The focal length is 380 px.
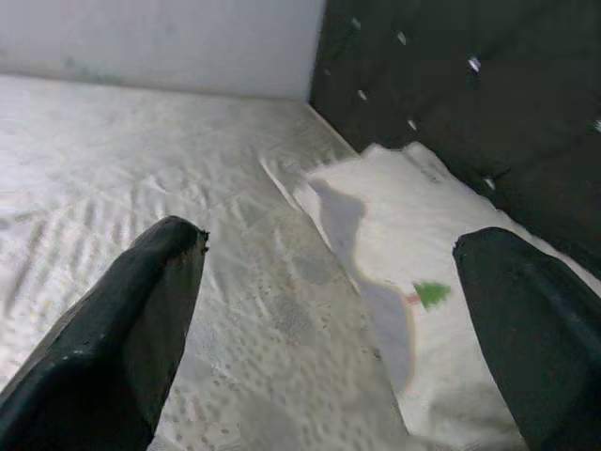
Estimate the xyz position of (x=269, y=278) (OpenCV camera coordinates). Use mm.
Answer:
(-55, 96, 649)

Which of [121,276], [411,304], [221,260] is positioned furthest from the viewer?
[221,260]

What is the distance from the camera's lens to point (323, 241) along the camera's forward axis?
0.776m

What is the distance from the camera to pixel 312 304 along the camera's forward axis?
62.0 cm

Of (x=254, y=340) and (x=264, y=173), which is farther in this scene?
(x=264, y=173)

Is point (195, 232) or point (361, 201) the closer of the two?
point (195, 232)

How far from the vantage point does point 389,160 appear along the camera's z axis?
0.781 m

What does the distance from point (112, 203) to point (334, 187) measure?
1.407 ft

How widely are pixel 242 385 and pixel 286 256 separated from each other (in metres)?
0.275

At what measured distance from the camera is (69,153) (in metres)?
0.864

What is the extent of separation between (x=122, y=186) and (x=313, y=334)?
20.03 inches

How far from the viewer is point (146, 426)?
0.238 feet

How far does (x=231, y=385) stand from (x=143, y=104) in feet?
3.321

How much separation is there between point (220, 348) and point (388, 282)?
250 mm

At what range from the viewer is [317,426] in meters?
0.453

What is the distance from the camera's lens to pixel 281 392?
479 millimetres

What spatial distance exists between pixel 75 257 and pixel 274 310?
0.323m

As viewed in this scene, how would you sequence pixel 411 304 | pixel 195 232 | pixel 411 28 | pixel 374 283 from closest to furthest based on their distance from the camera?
pixel 195 232 < pixel 411 304 < pixel 374 283 < pixel 411 28

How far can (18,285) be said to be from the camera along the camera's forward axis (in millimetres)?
536

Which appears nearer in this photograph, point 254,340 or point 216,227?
point 254,340

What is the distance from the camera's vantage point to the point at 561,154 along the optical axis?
61.9 centimetres

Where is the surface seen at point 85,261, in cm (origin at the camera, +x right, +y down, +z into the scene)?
(-33.8, 6.2, 59.5)

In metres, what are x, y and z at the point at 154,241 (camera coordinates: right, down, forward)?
(-0.032, 0.004, 0.082)
